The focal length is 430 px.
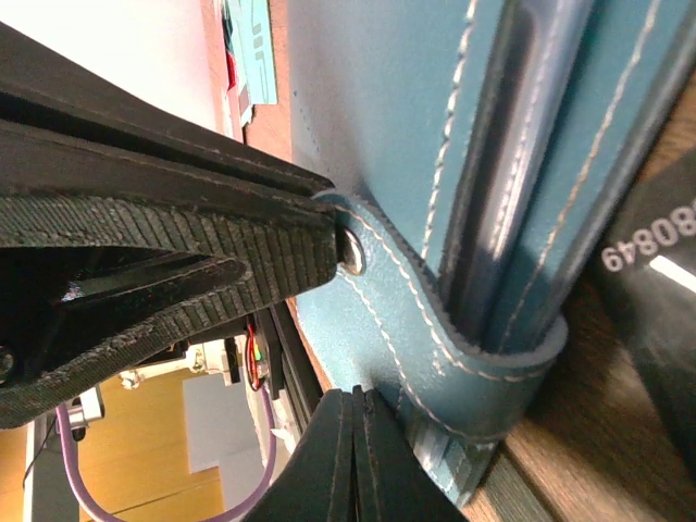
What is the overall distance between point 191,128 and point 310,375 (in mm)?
219

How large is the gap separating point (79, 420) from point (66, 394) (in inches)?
34.68

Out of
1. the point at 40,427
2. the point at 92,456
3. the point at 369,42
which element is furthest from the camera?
the point at 92,456

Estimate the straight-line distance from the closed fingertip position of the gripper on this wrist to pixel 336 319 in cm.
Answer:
2.2

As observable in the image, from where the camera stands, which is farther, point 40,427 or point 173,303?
point 40,427

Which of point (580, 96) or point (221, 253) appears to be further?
point (221, 253)

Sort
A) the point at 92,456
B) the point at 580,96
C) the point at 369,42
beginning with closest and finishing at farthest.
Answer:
the point at 580,96 < the point at 369,42 < the point at 92,456

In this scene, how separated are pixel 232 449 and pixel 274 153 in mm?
3992

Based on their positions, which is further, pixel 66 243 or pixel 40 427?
pixel 40 427

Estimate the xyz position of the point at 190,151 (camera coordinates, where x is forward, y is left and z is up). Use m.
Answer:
(0.070, 0.026, 0.018)

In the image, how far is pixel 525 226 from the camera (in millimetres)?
53

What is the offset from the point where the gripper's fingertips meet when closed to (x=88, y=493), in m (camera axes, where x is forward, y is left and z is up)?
(0.197, 0.181, -0.127)

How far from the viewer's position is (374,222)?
0.07 meters

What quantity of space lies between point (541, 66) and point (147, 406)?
456.0 cm

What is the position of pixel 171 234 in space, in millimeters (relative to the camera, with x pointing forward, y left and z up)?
(64, 26, 4)

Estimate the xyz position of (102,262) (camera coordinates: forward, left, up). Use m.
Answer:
(0.098, 0.057, 0.000)

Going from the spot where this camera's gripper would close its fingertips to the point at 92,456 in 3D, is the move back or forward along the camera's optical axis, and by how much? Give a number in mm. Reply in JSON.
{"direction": "forward", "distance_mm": 3466}

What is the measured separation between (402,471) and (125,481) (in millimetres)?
4172

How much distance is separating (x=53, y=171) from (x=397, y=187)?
4.8 cm

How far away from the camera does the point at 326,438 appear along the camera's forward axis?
0.228ft

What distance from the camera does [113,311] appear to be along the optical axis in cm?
8.3

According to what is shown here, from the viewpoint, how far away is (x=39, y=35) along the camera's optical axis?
1.608ft

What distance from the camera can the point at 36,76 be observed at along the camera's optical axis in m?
0.07

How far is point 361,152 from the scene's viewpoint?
0.07m

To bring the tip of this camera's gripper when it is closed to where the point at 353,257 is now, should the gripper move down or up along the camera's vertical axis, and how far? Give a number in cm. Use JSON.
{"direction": "up", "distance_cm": 3.5}

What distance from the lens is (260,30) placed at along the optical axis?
199mm

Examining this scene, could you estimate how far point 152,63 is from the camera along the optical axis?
542 mm
